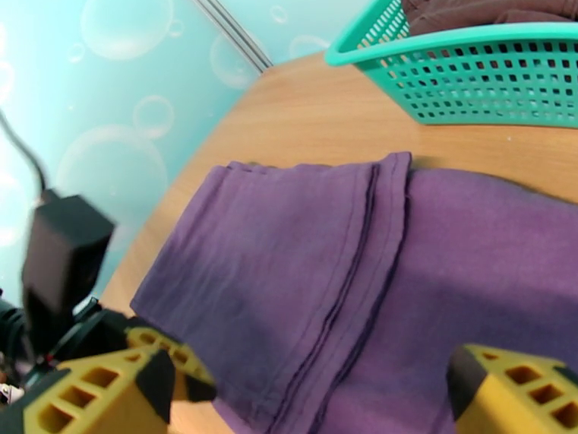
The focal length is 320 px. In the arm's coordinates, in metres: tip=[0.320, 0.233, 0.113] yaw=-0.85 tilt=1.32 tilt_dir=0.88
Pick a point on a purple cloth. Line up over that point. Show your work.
Purple cloth: at (498, 264)
Where the gripper would land: (406, 404)
Gap right in the picture ≈ 0.072 m
Gap up in the picture ≈ 0.063 m
Picture right, in the arm's axes = (cos(yaw), sin(yaw)) = (cos(-0.85), sin(-0.85)) = (0.660, -0.751)
Picture up, in the arm's axes = (-sin(yaw), cos(yaw)) = (0.751, 0.660)
Move = gap right × picture right + gap up × picture up = 0.072 × (0.660, -0.751) + 0.063 × (0.751, 0.660) = (0.095, -0.012) m
New position = tip + move = (0.320, 0.233) + (0.095, -0.012) = (0.415, 0.221) m
Length of the move = √(0.095² + (-0.012)²) = 0.096 m
Lined up before the move (within 0.02 m)? 0.096 ≥ 0.02, so no
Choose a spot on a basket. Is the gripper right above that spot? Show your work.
Basket: at (509, 74)
Where the gripper would land: (406, 404)
Gap right in the picture ≈ 0.134 m
Gap up in the picture ≈ 0.148 m
Picture right, in the arm's axes = (cos(yaw), sin(yaw)) = (cos(-0.85), sin(-0.85)) = (0.660, -0.751)
Picture up, in the arm's axes = (-sin(yaw), cos(yaw)) = (0.751, 0.660)
Move = gap right × picture right + gap up × picture up = 0.134 × (0.660, -0.751) + 0.148 × (0.751, 0.660) = (0.200, -0.003) m
New position = tip + move = (0.320, 0.233) + (0.200, -0.003) = (0.520, 0.230) m
Length of the move = √(0.200² + (-0.003)²) = 0.200 m
Lined up (within 0.02 m)? 0.200 ≥ 0.02, so no
